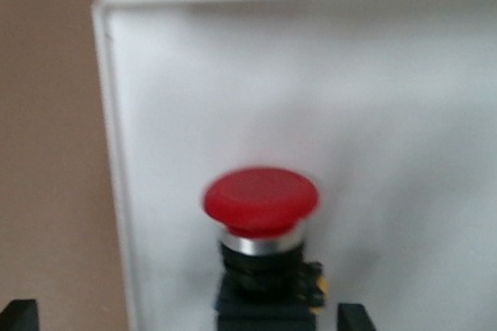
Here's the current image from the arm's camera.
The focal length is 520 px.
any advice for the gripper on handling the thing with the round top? grip it gently by the base, don't press the top
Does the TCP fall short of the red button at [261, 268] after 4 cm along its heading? nope
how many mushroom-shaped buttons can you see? there's just one mushroom-shaped button.
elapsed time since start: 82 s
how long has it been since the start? 82 seconds
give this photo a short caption red push button against a white surface
